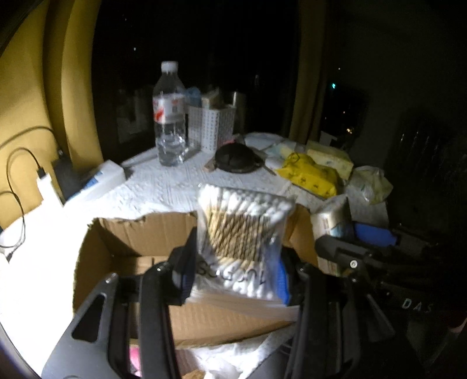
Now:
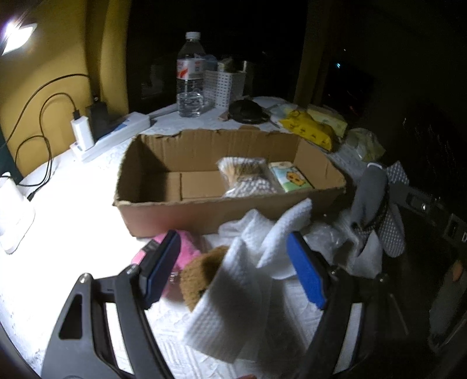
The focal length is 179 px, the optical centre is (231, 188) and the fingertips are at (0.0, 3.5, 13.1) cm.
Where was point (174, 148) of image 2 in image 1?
[140, 233]
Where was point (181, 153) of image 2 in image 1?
[150, 238]
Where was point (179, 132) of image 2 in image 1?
[143, 216]
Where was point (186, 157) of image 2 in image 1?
[156, 242]
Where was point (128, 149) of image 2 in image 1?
[84, 243]
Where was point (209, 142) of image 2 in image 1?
[182, 226]
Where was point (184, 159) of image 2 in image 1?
[154, 243]
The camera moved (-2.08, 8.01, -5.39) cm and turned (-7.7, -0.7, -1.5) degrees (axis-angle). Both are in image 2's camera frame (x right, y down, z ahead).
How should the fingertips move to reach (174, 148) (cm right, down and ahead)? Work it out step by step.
Match in image 1: (140, 233)
Lens distortion: too large to triangulate
Estimated depth: about 24.0 cm
Right of the camera: about -8.1 cm
Down from the camera: about -5.6 cm
From the fingertips = (right, down, depth) - fingertips = (-8.1, -5.6, 24.0) - (0.0, 3.5, 13.1) = (-8.1, -9.1, 10.9) cm
Would the fingertips close on that exact spot? no
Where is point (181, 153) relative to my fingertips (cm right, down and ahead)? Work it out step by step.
Match in image 1: (150, 238)
Lens distortion: too large to triangulate
Estimated depth: about 24.7 cm
Right of the camera: about -7.2 cm
Down from the camera: about -4.9 cm
From the fingertips = (right, down, depth) - fingertips = (-7.2, -4.9, 24.7) - (0.0, 3.5, 13.1) = (-7.2, -8.4, 11.6) cm
Would the fingertips close on that exact spot? no
